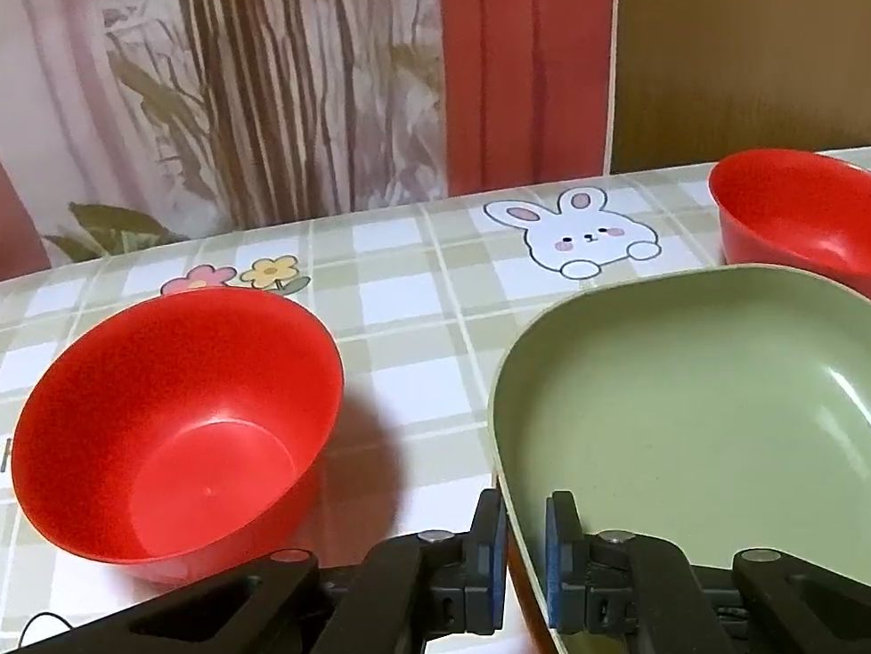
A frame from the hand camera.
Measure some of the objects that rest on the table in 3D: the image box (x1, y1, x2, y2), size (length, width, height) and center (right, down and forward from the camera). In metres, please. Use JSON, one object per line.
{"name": "red bowl", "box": [12, 288, 344, 584], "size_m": [0.116, 0.109, 0.049], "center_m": [-0.088, 0.043, 0.221]}

